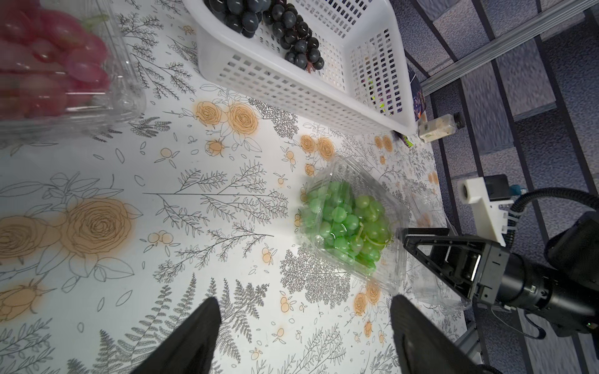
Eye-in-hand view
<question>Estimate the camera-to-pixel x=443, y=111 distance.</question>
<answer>0.728 m</answer>
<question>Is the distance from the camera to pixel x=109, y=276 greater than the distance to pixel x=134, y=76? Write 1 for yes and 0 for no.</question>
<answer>0</answer>
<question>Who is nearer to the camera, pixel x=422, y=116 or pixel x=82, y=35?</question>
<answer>Pixel x=82, y=35</answer>
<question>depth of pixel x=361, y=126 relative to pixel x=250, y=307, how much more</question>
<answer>0.112 m</answer>
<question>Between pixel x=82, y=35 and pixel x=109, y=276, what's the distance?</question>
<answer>0.160 m</answer>
